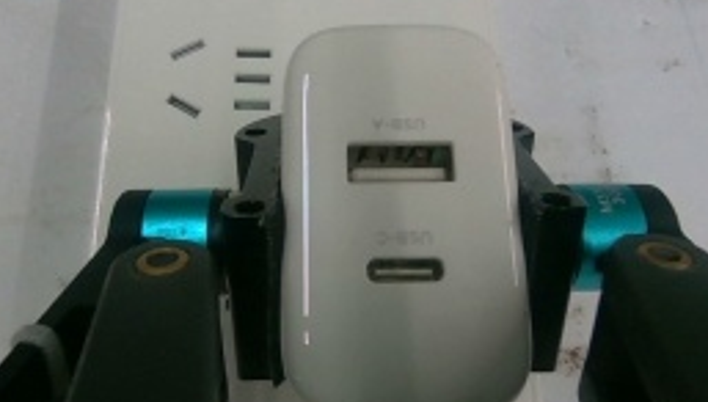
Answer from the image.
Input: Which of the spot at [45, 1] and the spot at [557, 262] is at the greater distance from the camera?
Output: The spot at [45, 1]
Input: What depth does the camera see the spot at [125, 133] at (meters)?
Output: Approximately 0.121 m
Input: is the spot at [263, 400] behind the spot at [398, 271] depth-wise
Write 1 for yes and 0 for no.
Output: 1
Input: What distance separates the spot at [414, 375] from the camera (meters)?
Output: Approximately 0.081 m
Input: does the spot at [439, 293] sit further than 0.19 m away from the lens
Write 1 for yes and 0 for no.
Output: 0
